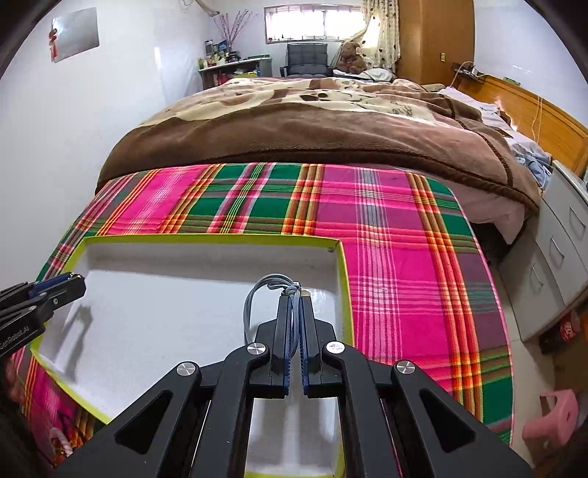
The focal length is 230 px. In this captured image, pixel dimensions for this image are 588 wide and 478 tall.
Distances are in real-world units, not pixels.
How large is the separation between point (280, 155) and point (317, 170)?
0.310 meters

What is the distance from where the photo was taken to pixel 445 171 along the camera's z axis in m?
0.486

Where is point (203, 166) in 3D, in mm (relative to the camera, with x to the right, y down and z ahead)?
(-136, -123, 313)

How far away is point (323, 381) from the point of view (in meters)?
0.062

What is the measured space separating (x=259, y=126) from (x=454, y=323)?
64.8 centimetres

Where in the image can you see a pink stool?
[551, 416]

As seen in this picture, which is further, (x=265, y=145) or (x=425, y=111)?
(x=425, y=111)

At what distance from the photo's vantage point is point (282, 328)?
90 millimetres

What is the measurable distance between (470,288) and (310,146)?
50.2 cm

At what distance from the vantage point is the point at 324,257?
163mm

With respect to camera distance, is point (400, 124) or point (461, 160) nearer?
point (461, 160)

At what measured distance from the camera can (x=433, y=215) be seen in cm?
21.7

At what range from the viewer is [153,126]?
2.028 ft

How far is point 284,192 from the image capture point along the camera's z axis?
0.252 meters

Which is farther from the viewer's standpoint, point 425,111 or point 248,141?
point 425,111

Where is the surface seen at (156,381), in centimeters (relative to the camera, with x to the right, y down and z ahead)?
(-9.6, 9.5, 11.8)

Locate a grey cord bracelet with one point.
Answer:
(248, 304)

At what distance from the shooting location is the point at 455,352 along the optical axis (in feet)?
0.393

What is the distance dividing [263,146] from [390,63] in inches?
96.17
